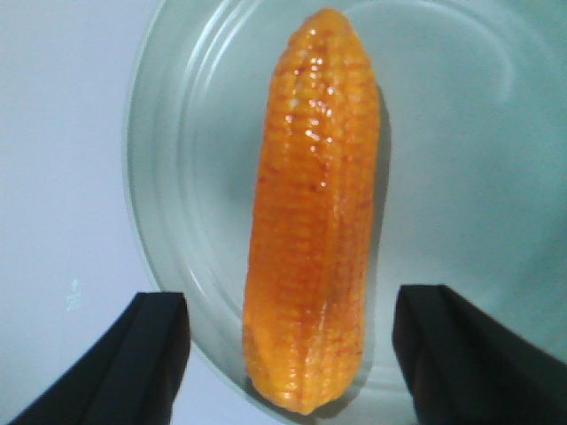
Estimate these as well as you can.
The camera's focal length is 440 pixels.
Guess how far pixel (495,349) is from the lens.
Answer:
9 centimetres
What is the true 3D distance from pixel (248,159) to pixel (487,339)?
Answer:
12 centimetres
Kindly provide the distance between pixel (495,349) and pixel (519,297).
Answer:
7 centimetres
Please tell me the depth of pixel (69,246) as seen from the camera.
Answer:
25 centimetres
